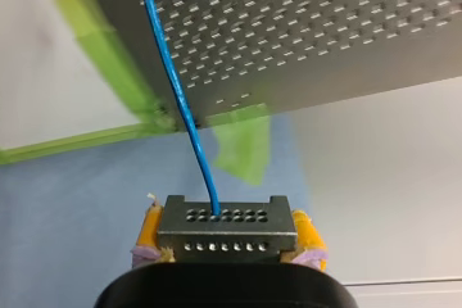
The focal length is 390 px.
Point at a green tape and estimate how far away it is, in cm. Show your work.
Pixel: (240, 125)
Edge pixels: (237, 109), (248, 182)
Size in the image = √((248 - 237)² + (182 - 109)²) = 74 px
Actual size ≈ 8.6 cm
Depth = focal length × actual size / size in the image = 390 × 8.6 / 74 = 45.3 cm
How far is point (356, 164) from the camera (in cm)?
58.9
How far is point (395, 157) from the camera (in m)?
0.56
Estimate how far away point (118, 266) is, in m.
0.72
